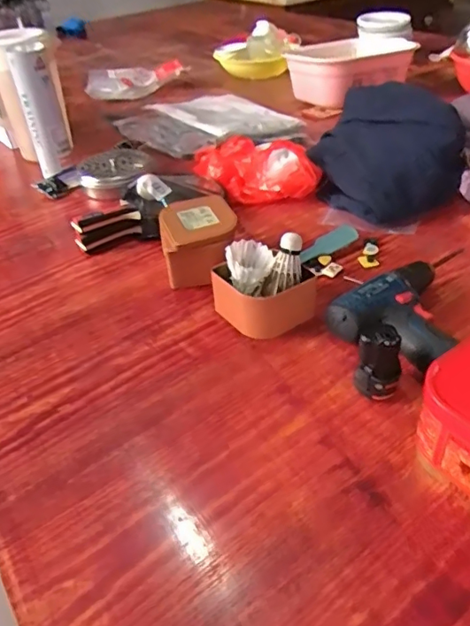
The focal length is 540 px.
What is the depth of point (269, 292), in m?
0.62
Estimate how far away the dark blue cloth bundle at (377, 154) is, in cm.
89.4
